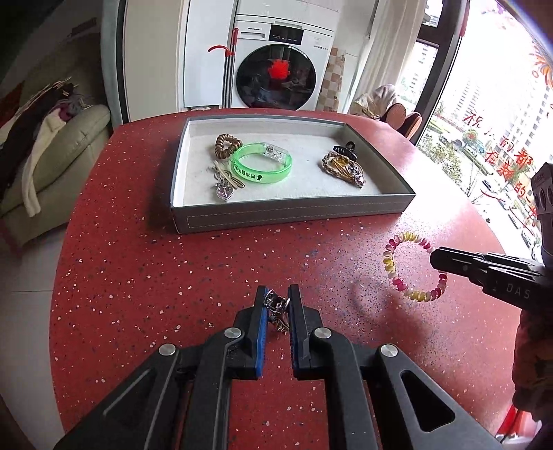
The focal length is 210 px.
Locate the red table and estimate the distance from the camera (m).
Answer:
(139, 277), 0.155 m

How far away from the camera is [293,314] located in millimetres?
94

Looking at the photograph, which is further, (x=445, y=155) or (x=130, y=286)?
(x=445, y=155)

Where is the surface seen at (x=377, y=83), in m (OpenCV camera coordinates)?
(0.609, -0.944, 0.957)

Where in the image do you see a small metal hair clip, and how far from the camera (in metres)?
(276,309), 0.117 metres

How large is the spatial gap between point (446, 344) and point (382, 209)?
7.13 inches

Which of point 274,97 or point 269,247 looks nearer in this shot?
point 269,247

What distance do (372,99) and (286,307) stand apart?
1.25 meters

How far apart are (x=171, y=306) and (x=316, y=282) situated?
12.2 centimetres

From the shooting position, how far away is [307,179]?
265 mm

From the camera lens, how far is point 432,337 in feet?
0.52

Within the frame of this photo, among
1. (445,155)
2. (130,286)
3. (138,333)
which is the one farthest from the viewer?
(445,155)

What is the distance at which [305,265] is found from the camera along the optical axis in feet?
0.62

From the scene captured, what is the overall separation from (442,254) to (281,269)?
0.484 ft

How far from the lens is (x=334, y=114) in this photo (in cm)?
49.0

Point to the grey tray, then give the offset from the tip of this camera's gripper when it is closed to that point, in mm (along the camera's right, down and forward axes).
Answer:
(293, 216), offset (15, -55, 78)

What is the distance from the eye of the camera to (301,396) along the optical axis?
0.12 meters

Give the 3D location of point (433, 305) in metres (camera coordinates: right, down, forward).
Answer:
(0.170, 0.075, 0.181)

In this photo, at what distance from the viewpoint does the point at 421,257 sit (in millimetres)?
222

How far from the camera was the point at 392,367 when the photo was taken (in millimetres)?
55
